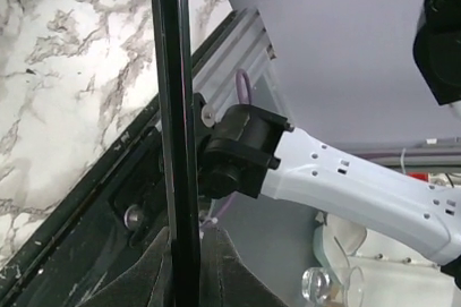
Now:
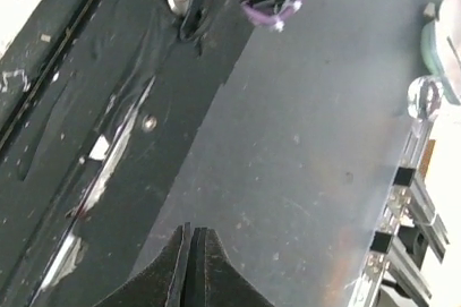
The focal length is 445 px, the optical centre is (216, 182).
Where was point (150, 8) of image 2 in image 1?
[111, 226]
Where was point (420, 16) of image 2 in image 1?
[312, 221]
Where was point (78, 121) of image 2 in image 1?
[49, 303]
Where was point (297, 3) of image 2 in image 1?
[214, 219]
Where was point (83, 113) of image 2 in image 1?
[53, 297]
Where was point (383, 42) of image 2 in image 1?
[281, 241]
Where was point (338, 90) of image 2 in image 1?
hidden
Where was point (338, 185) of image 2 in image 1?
out of view
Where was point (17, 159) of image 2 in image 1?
out of view
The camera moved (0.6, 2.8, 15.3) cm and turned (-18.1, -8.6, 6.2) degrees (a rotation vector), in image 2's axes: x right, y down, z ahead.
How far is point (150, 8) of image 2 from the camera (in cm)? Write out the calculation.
In image 1: (111, 226)
Lens distortion: small
Without the rotation = (111, 226) rotated by (18.1, 8.6, -6.2) degrees = (177, 92)
Parallax in y = 92 - 8 = 84 px
Pixels from centre = 92 - 182 = -90 px
Depth = (focal length * move down - pixels from centre * move ahead) / parallax = (445 * 2.8 - (-90) * 15.3) / 84 = (1246 - (-1377)) / 84 = 2623 / 84 = 31.2 cm
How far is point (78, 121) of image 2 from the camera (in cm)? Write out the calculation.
In image 1: (49, 303)
Lens distortion: small
Without the rotation = (49, 303) rotated by (18.1, 8.6, -6.2) degrees = (132, 170)
Parallax in x = 132 - 78 = 54 px
Pixels from centre = 132 - 216 = -84 px
Depth = (focal length * move right - pixels from centre * move ahead) / parallax = (445 * 0.6 - (-84) * 15.3) / 54 = (267 - (-1285.2)) / 54 = 1552.2 / 54 = 28.7 cm
